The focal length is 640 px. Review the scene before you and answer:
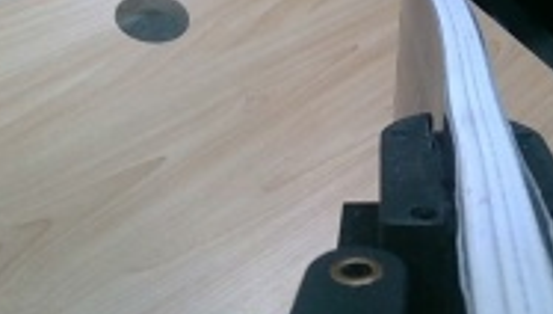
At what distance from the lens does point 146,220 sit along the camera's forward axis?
38.2cm

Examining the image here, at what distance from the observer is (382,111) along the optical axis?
0.46m

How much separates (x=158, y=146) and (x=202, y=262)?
0.08 m

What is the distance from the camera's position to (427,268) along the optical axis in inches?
3.06

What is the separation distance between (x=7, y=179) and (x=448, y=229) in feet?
1.14

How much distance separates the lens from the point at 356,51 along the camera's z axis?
0.49m

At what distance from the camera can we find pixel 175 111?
0.43 meters

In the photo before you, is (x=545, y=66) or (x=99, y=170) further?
(x=545, y=66)

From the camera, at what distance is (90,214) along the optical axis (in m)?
0.38

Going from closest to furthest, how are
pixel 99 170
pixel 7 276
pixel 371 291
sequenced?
1. pixel 371 291
2. pixel 7 276
3. pixel 99 170

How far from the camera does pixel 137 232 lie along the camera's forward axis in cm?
37.7

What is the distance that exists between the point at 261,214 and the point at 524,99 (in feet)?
0.80

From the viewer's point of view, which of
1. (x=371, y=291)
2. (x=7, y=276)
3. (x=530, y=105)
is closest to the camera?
(x=371, y=291)

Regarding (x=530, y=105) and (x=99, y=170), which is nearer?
(x=99, y=170)

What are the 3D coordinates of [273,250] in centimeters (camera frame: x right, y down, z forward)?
(0.0, 5.4, 38.4)

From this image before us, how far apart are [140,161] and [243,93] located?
0.09m

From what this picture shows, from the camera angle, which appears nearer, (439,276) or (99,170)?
(439,276)

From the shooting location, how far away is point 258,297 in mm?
366

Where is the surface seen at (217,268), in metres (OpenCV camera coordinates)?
(-0.031, 0.062, 0.372)

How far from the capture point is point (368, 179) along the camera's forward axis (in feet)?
1.40

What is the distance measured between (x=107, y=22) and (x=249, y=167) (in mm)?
147

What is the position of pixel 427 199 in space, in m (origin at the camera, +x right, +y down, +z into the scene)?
(0.020, 0.006, 0.082)

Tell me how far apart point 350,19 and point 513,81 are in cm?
14.4
